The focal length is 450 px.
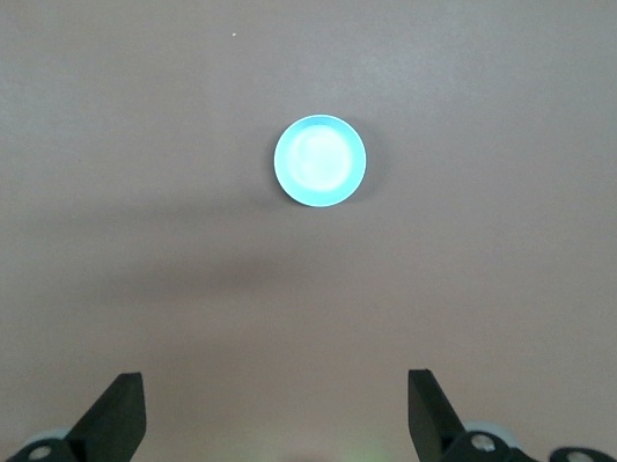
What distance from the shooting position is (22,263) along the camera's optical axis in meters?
0.66

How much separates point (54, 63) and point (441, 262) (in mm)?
607

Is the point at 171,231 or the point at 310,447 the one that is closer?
the point at 171,231

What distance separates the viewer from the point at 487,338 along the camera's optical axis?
2.233 feet

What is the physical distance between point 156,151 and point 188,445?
1.534 feet

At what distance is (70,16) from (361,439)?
0.75 meters

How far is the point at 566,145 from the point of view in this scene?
61.4 cm

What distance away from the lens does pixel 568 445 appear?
2.368 ft

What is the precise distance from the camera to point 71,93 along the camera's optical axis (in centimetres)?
60.3

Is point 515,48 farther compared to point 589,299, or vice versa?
point 589,299

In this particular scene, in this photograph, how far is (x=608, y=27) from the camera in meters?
0.58

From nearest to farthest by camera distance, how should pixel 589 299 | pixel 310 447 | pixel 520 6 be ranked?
pixel 520 6
pixel 589 299
pixel 310 447

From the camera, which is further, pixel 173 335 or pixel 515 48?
pixel 173 335

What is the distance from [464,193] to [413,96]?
154 millimetres

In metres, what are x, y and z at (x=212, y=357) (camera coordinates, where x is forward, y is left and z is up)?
(0.691, 0.147, -0.193)

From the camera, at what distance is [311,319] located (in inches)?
26.59

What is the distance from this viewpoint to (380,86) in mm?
599

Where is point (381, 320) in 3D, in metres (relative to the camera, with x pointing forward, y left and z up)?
(0.675, -0.109, -0.133)

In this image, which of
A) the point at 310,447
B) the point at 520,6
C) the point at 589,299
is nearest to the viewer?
the point at 520,6

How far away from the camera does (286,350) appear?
0.69 meters

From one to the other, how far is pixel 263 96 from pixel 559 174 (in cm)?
42.7

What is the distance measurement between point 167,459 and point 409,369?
1.362ft

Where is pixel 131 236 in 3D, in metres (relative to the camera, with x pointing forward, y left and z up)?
(0.649, 0.257, -0.008)
